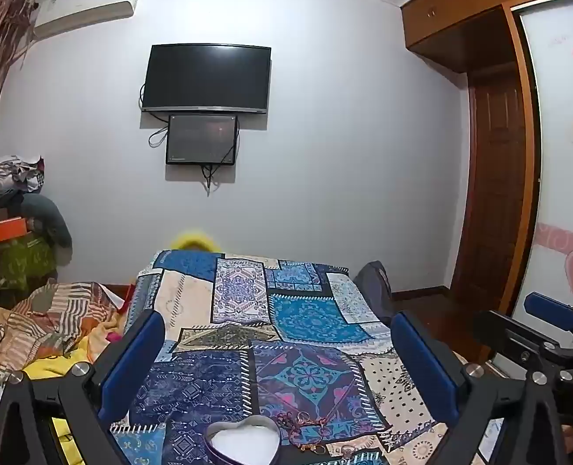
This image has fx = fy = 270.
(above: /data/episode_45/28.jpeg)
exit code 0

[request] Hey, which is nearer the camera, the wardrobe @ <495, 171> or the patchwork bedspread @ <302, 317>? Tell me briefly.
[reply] The patchwork bedspread.
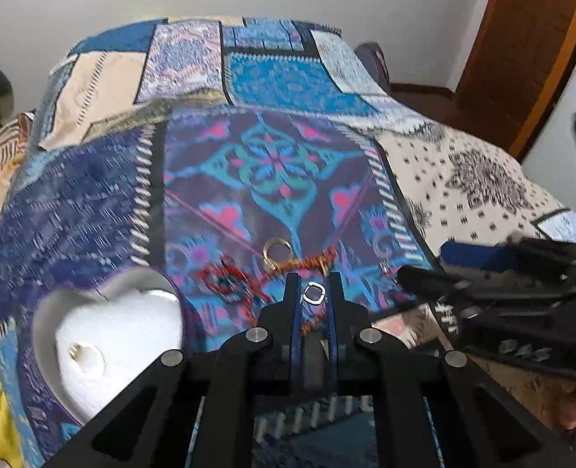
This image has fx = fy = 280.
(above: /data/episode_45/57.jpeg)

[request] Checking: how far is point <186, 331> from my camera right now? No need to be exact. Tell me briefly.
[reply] Depth: 119 millimetres.
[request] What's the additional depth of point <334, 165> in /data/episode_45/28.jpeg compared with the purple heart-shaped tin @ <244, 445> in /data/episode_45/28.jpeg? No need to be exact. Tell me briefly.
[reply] About 1410 millimetres further away.
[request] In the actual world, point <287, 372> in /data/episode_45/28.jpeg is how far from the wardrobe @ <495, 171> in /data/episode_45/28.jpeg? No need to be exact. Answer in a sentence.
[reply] It's about 2105 millimetres.
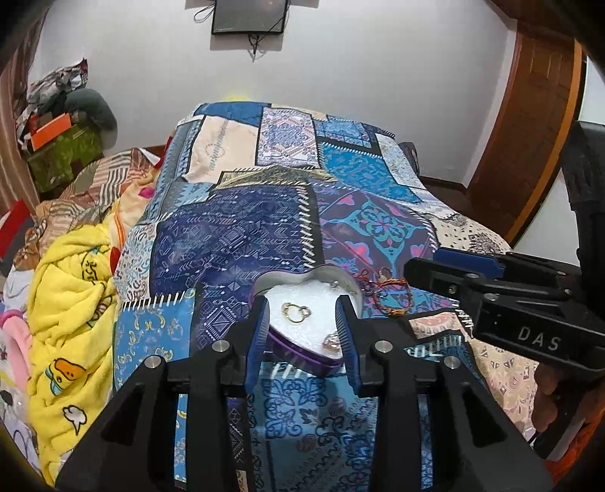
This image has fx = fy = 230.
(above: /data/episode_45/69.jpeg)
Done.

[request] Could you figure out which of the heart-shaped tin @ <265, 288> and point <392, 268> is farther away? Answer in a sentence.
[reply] Point <392, 268>, it's more distant.
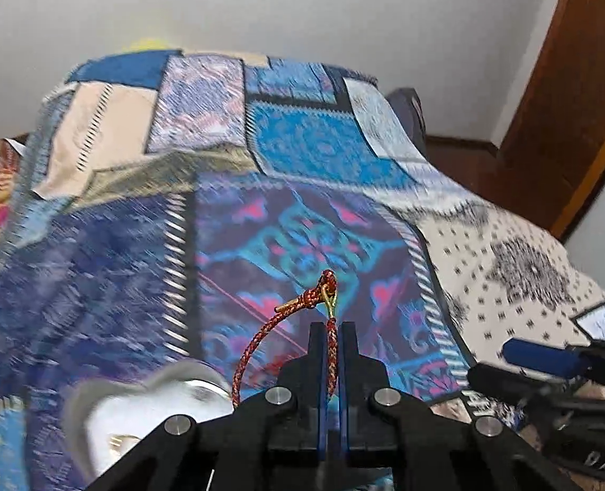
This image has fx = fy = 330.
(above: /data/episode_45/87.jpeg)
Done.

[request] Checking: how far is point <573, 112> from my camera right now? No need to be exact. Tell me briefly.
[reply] 1218 millimetres, roughly.
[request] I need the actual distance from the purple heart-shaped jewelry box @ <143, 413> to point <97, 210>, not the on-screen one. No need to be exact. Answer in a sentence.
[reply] I get 182 millimetres.
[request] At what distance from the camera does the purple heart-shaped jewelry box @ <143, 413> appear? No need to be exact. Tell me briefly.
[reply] Around 142 millimetres.
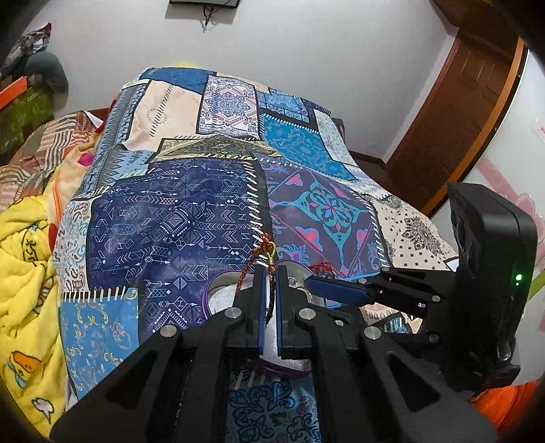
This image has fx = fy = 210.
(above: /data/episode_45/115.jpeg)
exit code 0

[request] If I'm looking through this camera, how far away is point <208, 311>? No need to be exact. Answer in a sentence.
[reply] The camera is 145 millimetres from point <208, 311>.
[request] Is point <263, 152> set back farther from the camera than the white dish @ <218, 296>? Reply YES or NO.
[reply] YES
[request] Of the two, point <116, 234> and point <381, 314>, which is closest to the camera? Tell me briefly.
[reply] Should be point <116, 234>.
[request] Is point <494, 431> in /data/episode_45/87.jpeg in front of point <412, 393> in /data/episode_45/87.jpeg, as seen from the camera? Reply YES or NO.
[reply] YES
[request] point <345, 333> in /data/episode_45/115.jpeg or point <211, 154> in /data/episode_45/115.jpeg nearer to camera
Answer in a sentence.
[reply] Point <345, 333> in /data/episode_45/115.jpeg sits closer.
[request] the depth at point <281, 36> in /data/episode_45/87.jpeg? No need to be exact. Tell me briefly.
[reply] 1179 millimetres or so.
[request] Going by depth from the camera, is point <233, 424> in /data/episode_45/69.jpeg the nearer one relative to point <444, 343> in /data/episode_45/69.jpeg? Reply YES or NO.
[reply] YES
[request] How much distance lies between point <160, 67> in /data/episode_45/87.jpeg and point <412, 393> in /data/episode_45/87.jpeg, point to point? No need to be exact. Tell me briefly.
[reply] 703 millimetres
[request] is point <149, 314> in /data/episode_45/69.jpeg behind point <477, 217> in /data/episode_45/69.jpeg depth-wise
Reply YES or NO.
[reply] NO
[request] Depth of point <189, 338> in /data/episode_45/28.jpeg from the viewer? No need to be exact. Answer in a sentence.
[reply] I'd say 576 millimetres.
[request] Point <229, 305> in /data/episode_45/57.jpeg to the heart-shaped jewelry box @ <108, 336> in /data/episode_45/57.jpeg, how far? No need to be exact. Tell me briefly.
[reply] Around 77 millimetres.
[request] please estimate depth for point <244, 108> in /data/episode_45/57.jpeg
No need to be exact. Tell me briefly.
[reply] 277 millimetres.
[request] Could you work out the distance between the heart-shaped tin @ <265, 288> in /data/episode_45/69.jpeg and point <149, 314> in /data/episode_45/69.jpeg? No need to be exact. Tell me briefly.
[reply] About 151 millimetres.
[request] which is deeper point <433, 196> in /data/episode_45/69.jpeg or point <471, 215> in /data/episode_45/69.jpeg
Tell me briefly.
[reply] Farther: point <471, 215> in /data/episode_45/69.jpeg
